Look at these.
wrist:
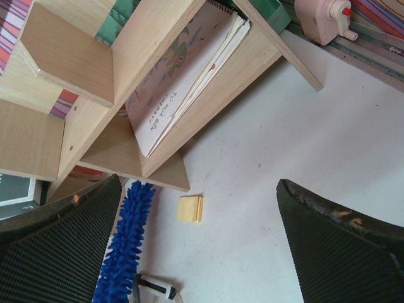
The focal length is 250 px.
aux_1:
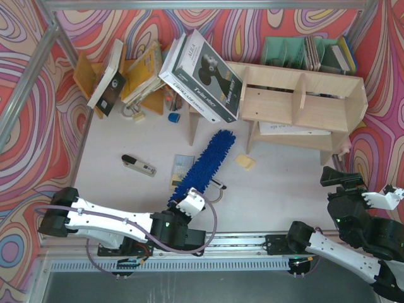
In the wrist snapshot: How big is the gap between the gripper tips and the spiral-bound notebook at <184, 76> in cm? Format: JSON {"value_cm": 30.8}
